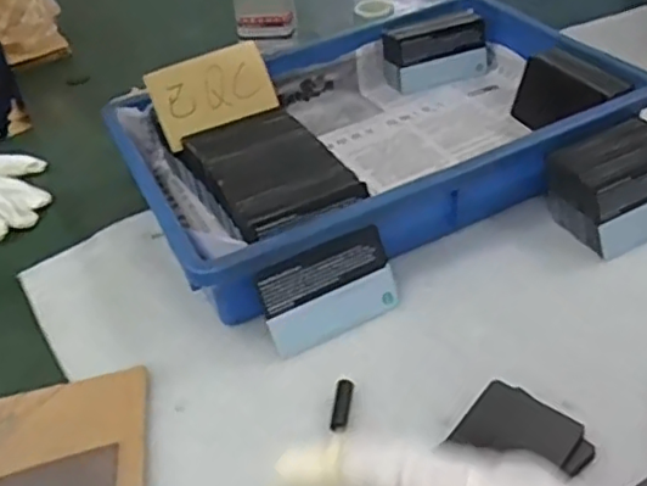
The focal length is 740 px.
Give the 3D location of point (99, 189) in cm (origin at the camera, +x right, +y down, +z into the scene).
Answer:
(-18.2, -4.3, 60.2)

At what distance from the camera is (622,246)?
0.494 m

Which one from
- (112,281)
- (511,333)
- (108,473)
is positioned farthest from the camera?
(112,281)

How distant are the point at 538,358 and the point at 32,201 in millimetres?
408

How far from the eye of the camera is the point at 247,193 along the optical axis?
1.665 feet

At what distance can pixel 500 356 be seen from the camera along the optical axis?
432 mm

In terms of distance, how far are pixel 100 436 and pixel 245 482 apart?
0.290 ft

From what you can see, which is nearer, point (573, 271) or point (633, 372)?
point (633, 372)

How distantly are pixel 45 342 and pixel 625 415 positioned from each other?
35.7cm

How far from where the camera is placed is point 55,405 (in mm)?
435

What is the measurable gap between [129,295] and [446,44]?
34.6cm

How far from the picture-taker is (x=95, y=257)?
541 millimetres

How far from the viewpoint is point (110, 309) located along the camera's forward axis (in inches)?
19.57

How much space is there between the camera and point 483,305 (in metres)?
0.468

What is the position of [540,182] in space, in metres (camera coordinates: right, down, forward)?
(0.154, -0.043, 0.519)

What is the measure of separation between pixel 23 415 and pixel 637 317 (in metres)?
0.373

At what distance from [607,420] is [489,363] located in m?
0.070

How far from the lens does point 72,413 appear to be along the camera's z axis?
0.430 m

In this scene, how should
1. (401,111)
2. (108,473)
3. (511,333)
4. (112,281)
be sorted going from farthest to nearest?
(401,111), (112,281), (511,333), (108,473)

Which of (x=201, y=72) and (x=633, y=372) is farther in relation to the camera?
(x=201, y=72)

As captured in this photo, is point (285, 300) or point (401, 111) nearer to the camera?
point (285, 300)

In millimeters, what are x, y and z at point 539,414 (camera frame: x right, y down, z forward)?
(115, 91, 392)

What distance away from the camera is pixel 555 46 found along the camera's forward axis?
1.995ft
